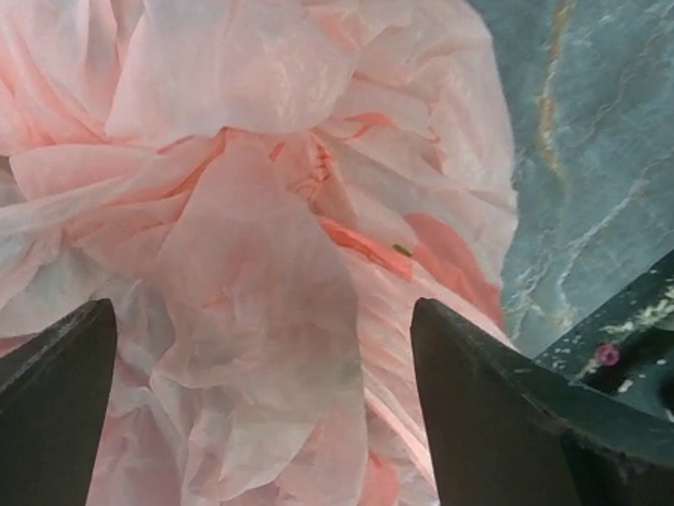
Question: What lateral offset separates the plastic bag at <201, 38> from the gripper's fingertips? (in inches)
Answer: Maybe 0.4 in left.

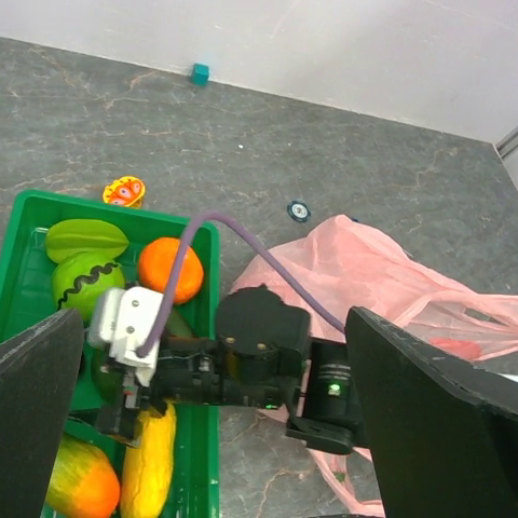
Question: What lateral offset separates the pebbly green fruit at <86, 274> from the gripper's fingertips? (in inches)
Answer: Maybe 5.4 in left.

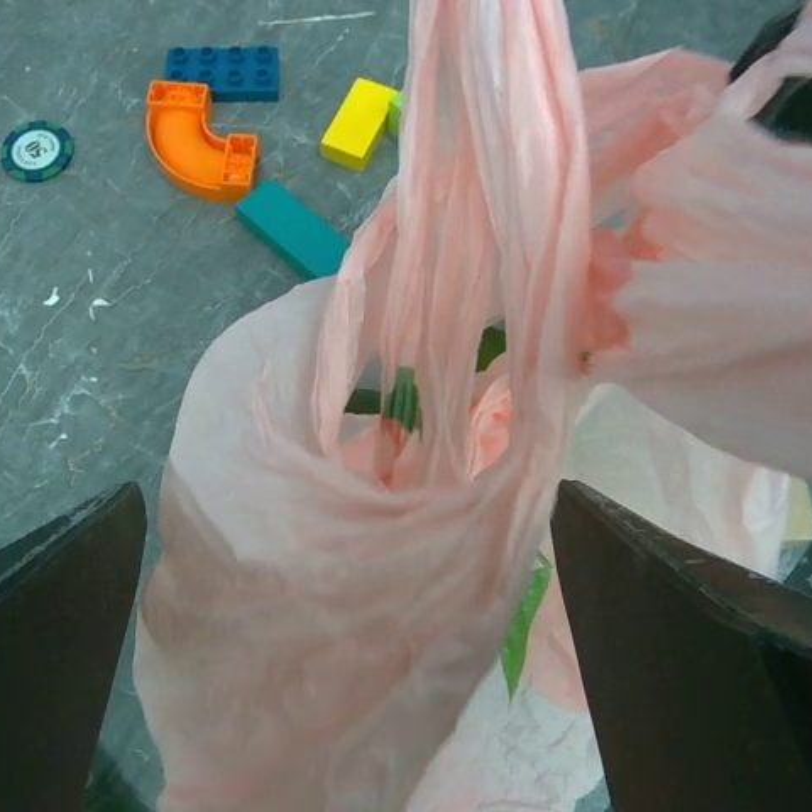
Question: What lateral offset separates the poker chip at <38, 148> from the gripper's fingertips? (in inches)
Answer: Maybe 6.8 in left.

